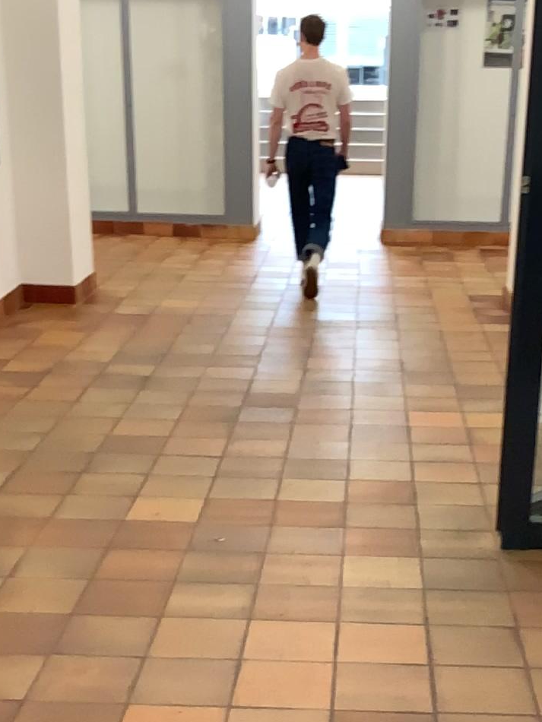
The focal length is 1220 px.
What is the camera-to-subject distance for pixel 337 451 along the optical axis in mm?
4853

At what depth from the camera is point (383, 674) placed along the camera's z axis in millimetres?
3075

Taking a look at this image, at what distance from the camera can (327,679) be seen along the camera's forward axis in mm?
3046

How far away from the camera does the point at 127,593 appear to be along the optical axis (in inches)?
140

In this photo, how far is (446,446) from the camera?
16.2ft

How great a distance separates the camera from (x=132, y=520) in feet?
13.6
